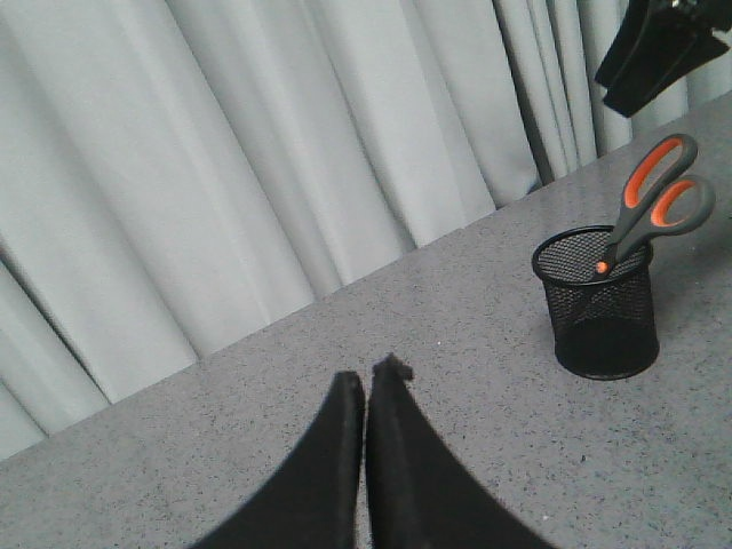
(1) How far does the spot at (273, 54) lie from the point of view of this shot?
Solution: I'd estimate 60.1 centimeters.
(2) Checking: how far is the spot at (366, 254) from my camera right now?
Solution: Looks like 73.2 centimeters.
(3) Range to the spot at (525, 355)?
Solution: Somewhere near 51.3 centimeters.
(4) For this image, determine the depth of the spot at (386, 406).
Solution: The camera is 9.5 centimeters from the spot at (386, 406).
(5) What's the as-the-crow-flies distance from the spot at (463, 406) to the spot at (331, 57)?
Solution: 42.8 centimeters
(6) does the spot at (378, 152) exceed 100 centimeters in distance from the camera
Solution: no
